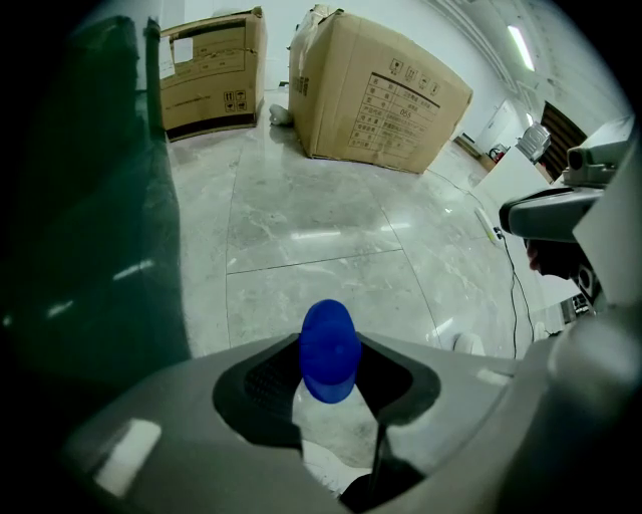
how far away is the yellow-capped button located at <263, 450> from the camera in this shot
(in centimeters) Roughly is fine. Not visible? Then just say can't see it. can't see it
